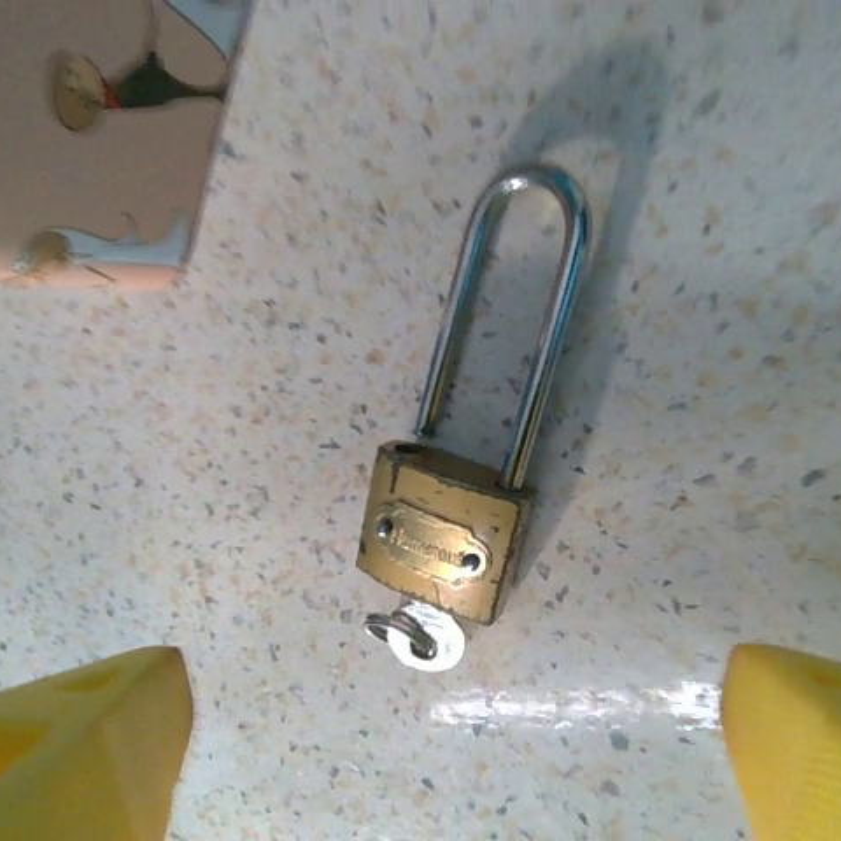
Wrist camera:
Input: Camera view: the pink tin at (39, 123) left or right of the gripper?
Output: left
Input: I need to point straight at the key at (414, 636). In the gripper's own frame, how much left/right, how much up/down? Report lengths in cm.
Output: 0.8 cm left, 2.3 cm down
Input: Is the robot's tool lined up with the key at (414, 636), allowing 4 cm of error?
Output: yes
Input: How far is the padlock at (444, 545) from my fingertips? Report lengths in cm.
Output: about 3.2 cm
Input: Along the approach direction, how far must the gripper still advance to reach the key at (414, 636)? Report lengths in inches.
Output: about 1.3 in
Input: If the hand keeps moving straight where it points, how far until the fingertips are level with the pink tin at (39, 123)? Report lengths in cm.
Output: about 5.9 cm
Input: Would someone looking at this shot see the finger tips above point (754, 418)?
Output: no
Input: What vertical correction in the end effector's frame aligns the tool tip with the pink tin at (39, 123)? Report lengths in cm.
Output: 6.7 cm up
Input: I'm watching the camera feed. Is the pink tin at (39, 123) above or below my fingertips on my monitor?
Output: above
